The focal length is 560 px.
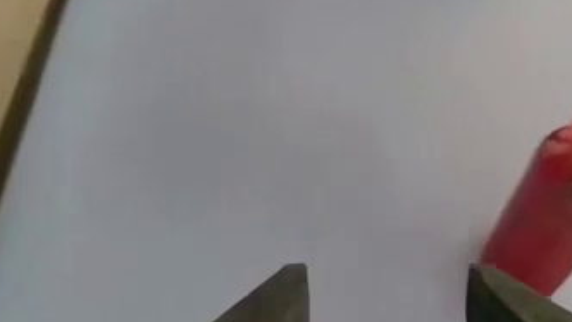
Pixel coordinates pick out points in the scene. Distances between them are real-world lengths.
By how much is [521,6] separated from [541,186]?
30.0 cm

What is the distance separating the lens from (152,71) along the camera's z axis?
0.460 m

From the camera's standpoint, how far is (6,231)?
1.234 ft

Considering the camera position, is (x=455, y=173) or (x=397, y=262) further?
(x=455, y=173)

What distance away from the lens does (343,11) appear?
498mm

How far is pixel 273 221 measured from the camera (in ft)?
1.220

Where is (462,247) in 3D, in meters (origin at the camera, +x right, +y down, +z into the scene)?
(0.116, 0.056, 0.354)

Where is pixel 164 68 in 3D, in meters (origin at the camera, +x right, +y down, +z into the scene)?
(-0.095, -0.074, 0.462)

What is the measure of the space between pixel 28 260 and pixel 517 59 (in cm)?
39.7

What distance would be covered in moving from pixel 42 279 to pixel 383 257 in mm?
213

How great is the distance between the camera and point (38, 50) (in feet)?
1.569

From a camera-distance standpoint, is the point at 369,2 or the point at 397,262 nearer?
the point at 397,262

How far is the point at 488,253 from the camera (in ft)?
1.089

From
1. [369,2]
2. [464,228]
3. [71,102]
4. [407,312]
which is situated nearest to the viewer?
[407,312]

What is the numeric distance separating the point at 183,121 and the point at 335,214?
0.138m

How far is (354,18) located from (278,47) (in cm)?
7.5

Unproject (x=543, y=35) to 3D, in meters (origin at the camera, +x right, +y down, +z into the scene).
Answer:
(0.225, -0.110, 0.473)

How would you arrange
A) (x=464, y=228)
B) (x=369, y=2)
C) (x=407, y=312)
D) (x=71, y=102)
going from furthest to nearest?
(x=369, y=2) > (x=71, y=102) > (x=464, y=228) > (x=407, y=312)

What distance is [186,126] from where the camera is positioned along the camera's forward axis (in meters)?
0.424

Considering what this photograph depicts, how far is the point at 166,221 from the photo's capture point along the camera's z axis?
0.376 meters

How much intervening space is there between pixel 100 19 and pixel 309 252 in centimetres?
28.6

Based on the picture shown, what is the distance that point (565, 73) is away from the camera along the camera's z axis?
1.461 feet
